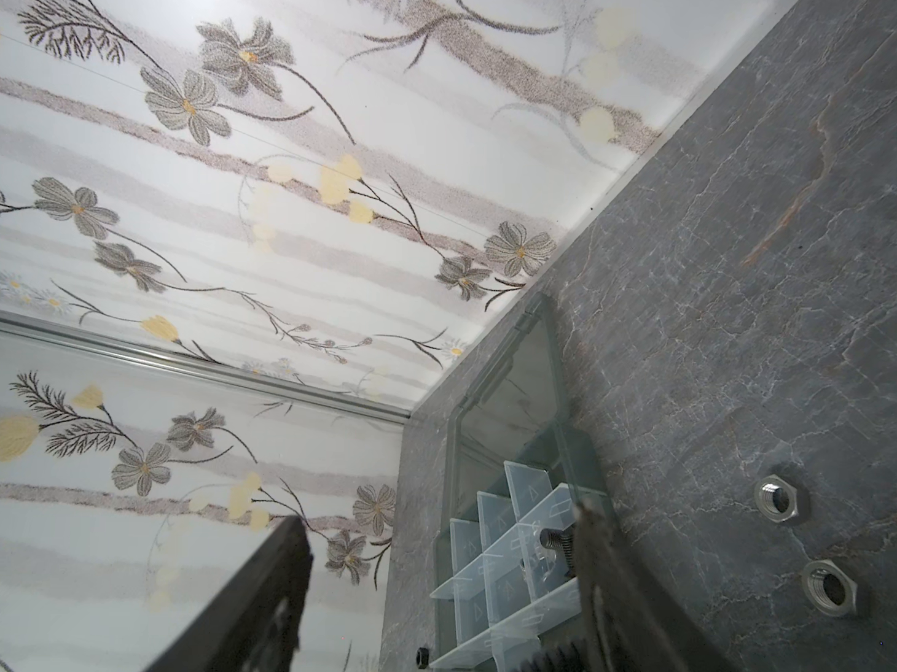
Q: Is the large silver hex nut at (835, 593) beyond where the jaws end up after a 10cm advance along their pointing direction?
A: no
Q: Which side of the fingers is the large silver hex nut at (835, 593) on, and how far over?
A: right by 211mm
